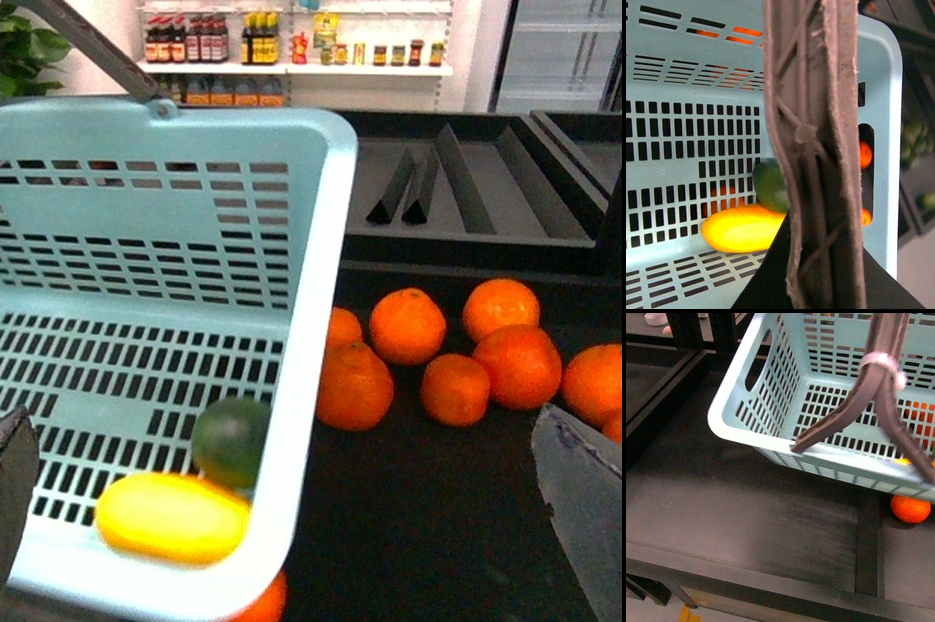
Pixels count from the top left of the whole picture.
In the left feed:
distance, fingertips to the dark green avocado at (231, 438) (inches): 12.7
